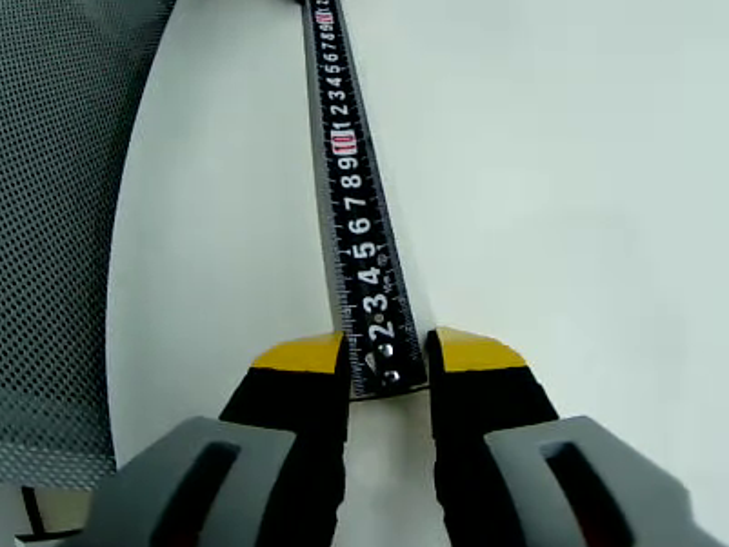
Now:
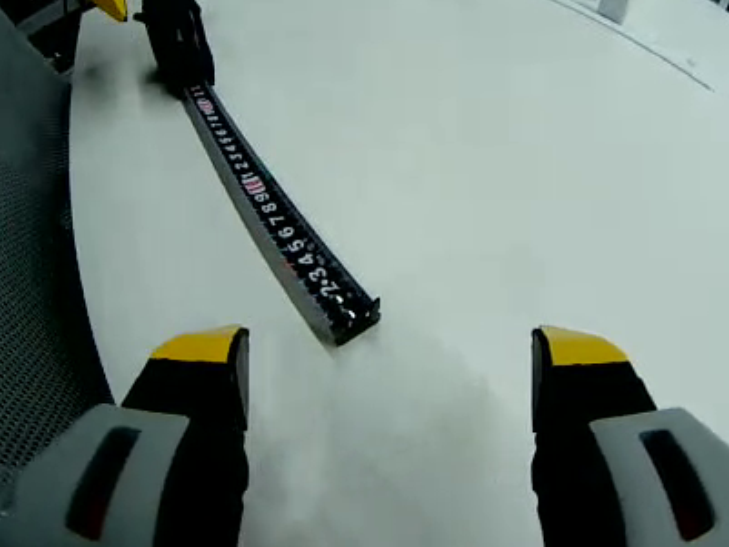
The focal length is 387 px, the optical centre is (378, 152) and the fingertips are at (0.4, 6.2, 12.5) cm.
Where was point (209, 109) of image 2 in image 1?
[328, 24]
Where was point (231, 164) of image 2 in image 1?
[326, 101]
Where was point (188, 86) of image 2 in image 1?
out of view
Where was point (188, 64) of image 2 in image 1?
out of view
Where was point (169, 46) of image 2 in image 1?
out of view
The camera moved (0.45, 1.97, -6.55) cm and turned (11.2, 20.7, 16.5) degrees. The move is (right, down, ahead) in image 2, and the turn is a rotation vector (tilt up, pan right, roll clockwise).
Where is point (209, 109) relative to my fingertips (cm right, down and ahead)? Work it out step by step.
Same point in image 1: (328, 24)
Lens distortion: too large to triangulate
Estimated depth ≈ 26.4 cm
Right of the camera ≈ -12.4 cm
Down from the camera ≈ -3.1 cm
From the fingertips = (right, down, depth) − fingertips = (-12.4, -3.1, 26.4) − (0.4, 6.2, 12.5) = (-12.8, -9.3, 13.9) cm
Between the fingers? no
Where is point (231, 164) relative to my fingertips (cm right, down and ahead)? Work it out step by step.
Same point in image 1: (326, 101)
Lens distortion: too large to triangulate
Estimated depth ≈ 22.3 cm
Right of the camera ≈ -8.9 cm
Down from the camera ≈ 0.7 cm
From the fingertips = (right, down, depth) − fingertips = (-8.9, 0.7, 22.3) − (0.4, 6.2, 12.5) = (-9.3, -5.5, 9.8) cm
Between the fingers? no
